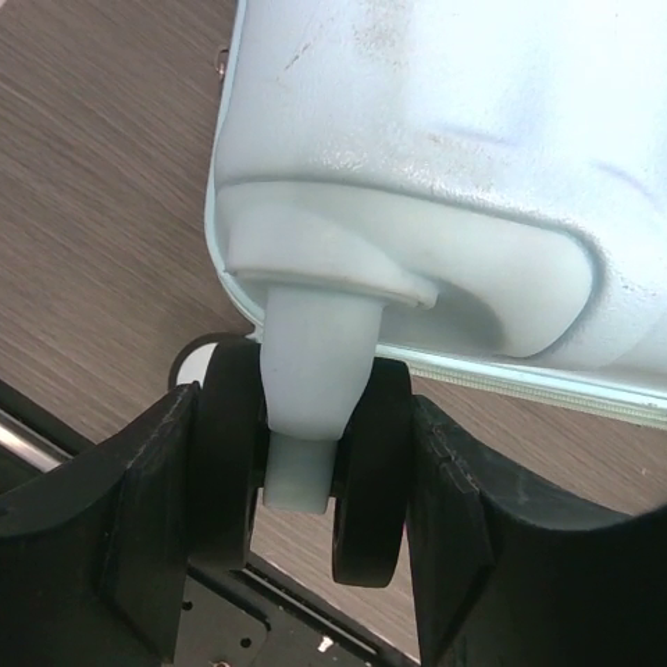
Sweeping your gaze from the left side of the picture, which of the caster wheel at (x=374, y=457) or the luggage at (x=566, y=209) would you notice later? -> The luggage
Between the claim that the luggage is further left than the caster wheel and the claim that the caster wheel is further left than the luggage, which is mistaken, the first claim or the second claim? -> The first claim
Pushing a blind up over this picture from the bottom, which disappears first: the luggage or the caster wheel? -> The caster wheel
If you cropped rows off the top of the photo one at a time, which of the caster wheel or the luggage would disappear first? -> The luggage
